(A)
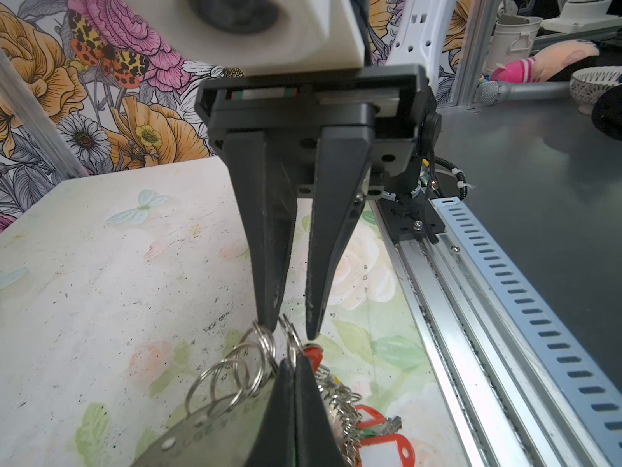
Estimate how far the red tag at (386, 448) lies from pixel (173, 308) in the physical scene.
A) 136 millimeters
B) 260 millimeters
B)

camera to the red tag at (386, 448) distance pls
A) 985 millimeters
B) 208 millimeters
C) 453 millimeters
B)

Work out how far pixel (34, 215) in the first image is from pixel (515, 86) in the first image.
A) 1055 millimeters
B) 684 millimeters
A)

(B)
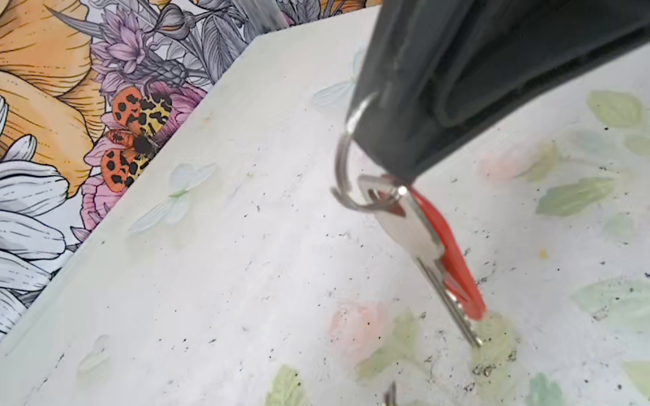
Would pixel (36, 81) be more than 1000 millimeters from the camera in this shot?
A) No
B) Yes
A)

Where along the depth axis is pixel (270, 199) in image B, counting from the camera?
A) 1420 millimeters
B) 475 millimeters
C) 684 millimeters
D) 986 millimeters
B)

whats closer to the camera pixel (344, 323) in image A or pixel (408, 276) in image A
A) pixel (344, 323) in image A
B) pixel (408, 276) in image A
A)

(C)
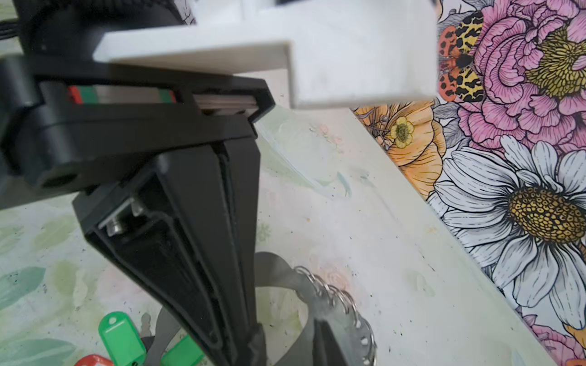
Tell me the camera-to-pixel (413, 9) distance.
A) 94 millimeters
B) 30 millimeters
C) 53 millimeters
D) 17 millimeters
C)

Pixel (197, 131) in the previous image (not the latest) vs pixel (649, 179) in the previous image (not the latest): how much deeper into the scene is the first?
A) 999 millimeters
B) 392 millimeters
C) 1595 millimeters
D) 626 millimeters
B)

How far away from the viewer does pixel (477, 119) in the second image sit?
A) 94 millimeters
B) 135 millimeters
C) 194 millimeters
A)

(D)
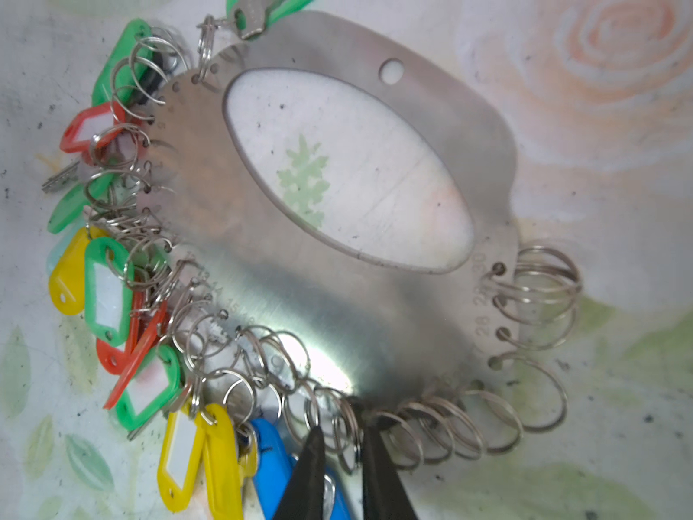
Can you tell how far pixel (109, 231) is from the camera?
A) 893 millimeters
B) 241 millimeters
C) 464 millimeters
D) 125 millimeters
D)

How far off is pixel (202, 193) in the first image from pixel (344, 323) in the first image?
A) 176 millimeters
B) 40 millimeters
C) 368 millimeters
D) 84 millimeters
C)

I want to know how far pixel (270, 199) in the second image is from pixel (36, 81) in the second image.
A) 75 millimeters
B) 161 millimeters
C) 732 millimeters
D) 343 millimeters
D)

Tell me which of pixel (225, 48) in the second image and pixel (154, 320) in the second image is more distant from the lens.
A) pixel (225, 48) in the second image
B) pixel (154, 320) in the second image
A)

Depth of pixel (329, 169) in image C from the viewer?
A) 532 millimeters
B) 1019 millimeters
A)

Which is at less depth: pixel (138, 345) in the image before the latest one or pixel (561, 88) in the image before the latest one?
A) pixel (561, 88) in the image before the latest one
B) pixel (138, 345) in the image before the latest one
B)

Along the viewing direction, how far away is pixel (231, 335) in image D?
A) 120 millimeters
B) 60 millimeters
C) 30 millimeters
A)

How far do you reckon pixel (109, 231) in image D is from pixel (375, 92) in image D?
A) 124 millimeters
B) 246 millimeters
A)

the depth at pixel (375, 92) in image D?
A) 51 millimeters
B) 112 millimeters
B)

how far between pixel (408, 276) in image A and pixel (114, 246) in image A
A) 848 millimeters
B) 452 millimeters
B)

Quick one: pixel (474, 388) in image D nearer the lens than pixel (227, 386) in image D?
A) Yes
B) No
A)

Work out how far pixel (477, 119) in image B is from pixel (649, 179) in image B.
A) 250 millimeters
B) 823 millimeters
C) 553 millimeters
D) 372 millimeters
A)

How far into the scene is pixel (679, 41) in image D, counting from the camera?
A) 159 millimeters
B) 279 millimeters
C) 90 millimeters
C)

